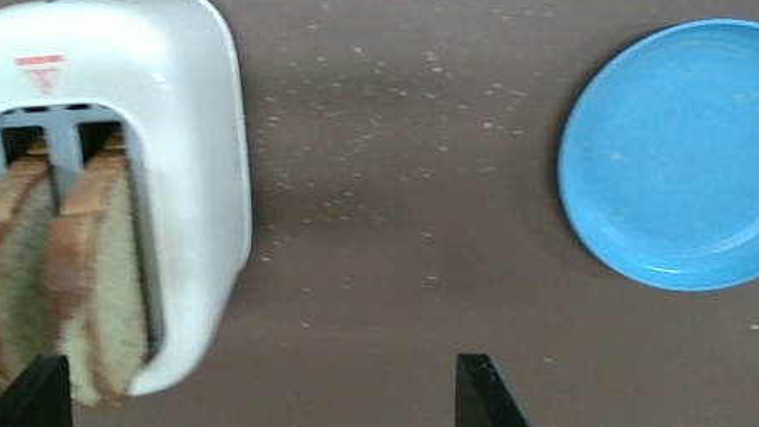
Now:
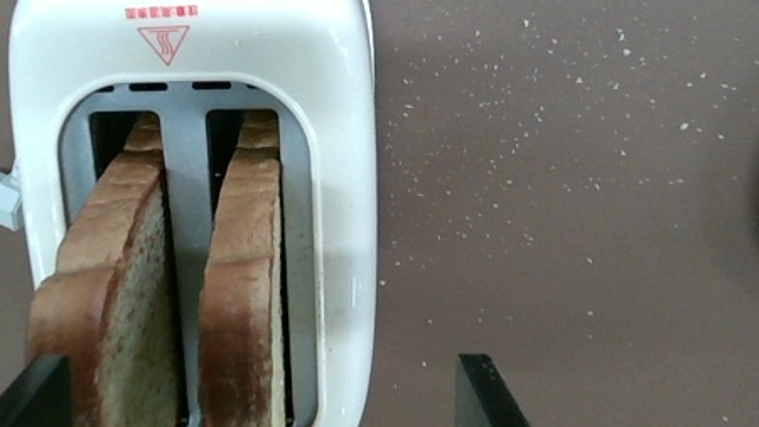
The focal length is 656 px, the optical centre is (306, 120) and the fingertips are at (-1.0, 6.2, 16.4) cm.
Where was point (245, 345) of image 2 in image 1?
[70, 260]
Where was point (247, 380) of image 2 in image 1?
[72, 281]
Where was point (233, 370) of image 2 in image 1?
[64, 276]
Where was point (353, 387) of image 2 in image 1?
[195, 319]
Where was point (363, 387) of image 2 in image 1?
[208, 321]
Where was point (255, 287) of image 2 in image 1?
[82, 228]
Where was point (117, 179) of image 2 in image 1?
[14, 171]
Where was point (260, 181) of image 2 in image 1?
[108, 168]
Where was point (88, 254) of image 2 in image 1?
out of view
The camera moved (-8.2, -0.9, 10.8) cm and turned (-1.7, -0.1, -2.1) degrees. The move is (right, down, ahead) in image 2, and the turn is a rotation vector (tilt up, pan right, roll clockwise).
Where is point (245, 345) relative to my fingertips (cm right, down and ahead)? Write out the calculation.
Match in image 1: (70, 260)
Lens distortion: small
With the camera's turn undone = (70, 260) rotated by (1.7, 0.1, 2.1) degrees = (68, 231)
Disparity in x = 68 - 245 = -177 px
Pixels from centre = 68 - 306 = -238 px
Depth = (focal length · move right - pixels from centre · move ahead) / disparity = (656 · (-8.2) - (-238) · 10.8) / (-177) = (-5379.2 - (-2570.4)) / (-177) = -2808.8 / (-177) = 15.9 cm
Right of the camera = (x - centre x) · depth / focal length = (245 - 306) · 15.9 / 656 = -1.5 cm
Down from the camera = (y - centre y) · depth / focal length = (345 - 120) · 15.9 / 656 = 5.5 cm
From the fingertips = (right, down, depth) - fingertips = (-1.5, 5.5, 15.9) - (-1.0, 6.2, 16.4) = (-0.5, -0.7, -0.5) cm
Would the fingertips close on that exact spot? yes
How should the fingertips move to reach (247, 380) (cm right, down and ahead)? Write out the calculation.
Match in image 1: (72, 281)
Lens distortion: small
With the camera's turn undone = (72, 281) rotated by (1.7, 0.1, 2.1) degrees = (69, 252)
Disparity in x = 69 - 247 = -178 px
Pixels from centre = 69 - 306 = -237 px
Depth = (focal length · move right - pixels from centre · move ahead) / disparity = (656 · (-8.2) - (-237) · 10.8) / (-178) = (-5379.2 - (-2559.6)) / (-178) = -2819.6 / (-178) = 15.8 cm
Right of the camera = (x - centre x) · depth / focal length = (247 - 306) · 15.8 / 656 = -1.4 cm
Down from the camera = (y - centre y) · depth / focal length = (380 - 120) · 15.8 / 656 = 6.3 cm
From the fingertips = (right, down, depth) - fingertips = (-1.4, 6.3, 15.8) - (-1.0, 6.2, 16.4) = (-0.4, 0.1, -0.6) cm
Would the fingertips close on that exact spot? yes
